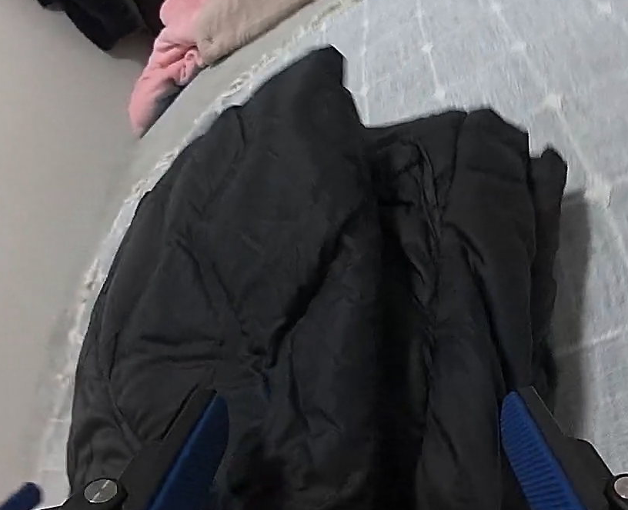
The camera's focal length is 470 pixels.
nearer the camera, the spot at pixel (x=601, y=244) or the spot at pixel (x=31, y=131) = spot at pixel (x=601, y=244)
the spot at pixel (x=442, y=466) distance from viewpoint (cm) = 12.2
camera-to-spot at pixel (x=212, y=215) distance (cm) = 19.0
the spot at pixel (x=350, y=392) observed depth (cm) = 13.1
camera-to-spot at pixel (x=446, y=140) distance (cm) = 19.4
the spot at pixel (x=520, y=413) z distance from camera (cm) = 9.2
